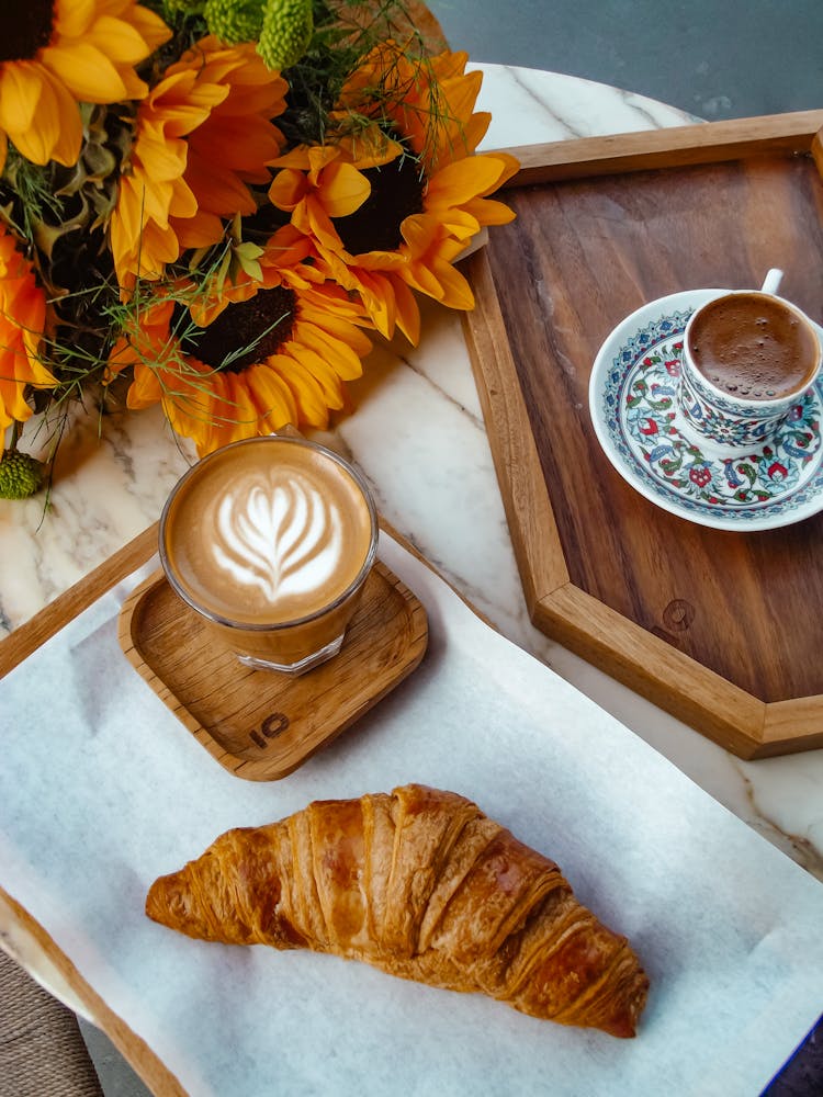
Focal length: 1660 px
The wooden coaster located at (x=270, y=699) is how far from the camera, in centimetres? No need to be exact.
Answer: 59 centimetres
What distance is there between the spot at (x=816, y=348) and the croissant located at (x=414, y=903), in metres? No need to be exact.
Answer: 0.25 metres
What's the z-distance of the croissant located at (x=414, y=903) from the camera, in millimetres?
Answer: 543 millimetres
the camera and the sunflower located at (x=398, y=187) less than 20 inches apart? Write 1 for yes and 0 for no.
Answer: 0
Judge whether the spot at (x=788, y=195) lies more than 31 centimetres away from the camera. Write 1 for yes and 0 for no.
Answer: 1
